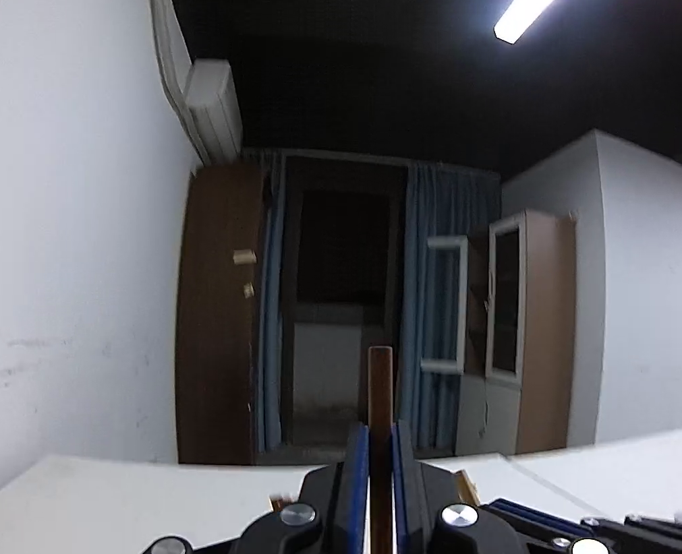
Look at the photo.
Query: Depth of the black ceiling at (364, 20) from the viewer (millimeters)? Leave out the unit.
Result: 1881
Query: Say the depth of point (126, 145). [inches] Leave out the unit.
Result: 51.3
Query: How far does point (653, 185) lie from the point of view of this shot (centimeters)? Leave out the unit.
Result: 196.8
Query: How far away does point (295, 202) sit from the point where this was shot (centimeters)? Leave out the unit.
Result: 310.2
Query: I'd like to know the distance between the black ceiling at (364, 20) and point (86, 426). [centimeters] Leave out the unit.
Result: 215.5
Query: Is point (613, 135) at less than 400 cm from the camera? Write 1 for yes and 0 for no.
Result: 1
